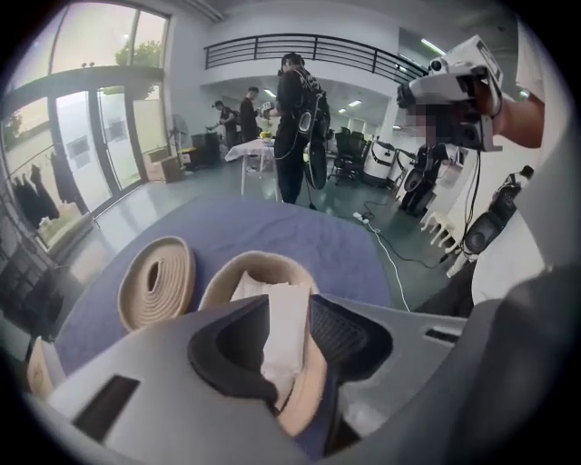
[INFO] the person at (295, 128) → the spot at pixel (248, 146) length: 0.60 m
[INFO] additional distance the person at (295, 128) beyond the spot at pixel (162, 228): 0.74 m
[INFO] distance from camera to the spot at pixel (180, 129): 2.40 m
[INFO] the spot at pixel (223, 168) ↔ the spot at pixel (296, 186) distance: 2.72 m
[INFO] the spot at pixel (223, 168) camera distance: 3.16 m
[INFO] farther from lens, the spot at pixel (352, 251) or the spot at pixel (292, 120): the spot at pixel (292, 120)
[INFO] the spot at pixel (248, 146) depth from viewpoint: 1.35 m
